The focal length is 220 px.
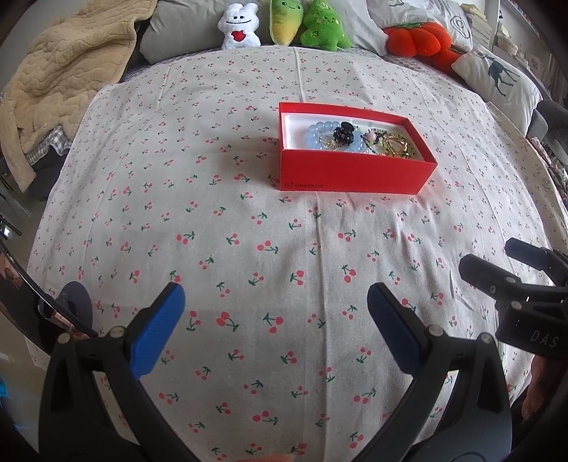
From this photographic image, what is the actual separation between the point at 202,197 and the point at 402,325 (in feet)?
0.688

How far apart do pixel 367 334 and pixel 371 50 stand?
908 mm

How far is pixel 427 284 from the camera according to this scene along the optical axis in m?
0.167

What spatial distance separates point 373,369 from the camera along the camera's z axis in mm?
129

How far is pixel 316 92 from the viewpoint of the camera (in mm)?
343

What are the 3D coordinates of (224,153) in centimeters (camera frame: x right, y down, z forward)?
(-6.2, -8.8, 25.6)

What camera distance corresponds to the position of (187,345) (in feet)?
0.477

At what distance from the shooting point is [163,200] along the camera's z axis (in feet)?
0.732

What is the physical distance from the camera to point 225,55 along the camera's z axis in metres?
0.374

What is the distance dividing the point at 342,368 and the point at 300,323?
50 millimetres

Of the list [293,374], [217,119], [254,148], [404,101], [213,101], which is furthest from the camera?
[404,101]

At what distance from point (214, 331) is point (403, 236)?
200 millimetres

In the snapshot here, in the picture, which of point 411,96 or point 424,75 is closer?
point 411,96

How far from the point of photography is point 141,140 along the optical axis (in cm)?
29.3

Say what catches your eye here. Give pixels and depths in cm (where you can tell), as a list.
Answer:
- pale blue bead bracelet [317,136]
- beige blanket [64,71]
- black clip [343,132]: 21.8 cm
- open red box [355,174]: 20.8 cm

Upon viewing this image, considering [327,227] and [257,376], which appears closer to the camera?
[257,376]

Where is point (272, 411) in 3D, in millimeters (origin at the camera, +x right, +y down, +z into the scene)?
(-1, 138, 118)

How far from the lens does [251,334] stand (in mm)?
151
